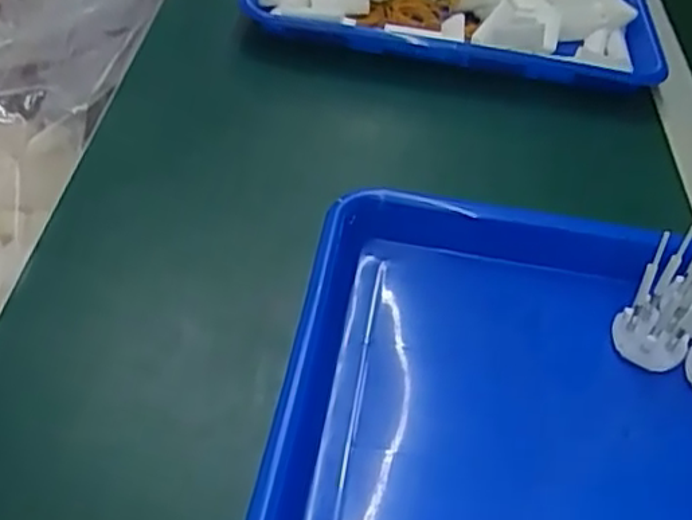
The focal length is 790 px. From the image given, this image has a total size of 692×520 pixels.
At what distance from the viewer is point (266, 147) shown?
535mm

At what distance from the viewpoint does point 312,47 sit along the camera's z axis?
0.60m

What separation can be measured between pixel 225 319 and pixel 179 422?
0.242ft

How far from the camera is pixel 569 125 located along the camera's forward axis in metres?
0.58

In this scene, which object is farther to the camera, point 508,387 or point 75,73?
point 75,73

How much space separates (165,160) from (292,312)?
152 mm

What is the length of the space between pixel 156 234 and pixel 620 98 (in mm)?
357

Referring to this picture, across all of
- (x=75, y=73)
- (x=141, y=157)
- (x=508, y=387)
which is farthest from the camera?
(x=75, y=73)

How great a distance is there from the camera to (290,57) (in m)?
0.59

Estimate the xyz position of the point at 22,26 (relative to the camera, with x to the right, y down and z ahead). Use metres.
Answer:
(-0.243, -0.176, 0.604)

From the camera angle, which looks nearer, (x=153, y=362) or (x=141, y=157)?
(x=153, y=362)

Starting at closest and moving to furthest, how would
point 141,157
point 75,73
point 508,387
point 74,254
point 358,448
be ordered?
point 358,448
point 508,387
point 74,254
point 141,157
point 75,73

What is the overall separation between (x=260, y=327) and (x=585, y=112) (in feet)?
1.02

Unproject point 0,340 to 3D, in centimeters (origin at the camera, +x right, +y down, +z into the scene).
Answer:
(-18.0, 4.2, 42.4)

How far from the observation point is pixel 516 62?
1.944ft

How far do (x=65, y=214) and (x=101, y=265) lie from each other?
0.04 m

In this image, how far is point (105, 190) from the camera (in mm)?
499

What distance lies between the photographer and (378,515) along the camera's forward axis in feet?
1.10

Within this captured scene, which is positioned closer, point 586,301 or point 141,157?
point 586,301

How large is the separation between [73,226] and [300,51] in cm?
22.1

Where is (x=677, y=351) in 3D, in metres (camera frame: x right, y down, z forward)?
(0.172, 0.047, 0.402)

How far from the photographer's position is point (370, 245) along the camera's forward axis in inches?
17.69

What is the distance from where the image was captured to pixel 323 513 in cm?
33.2
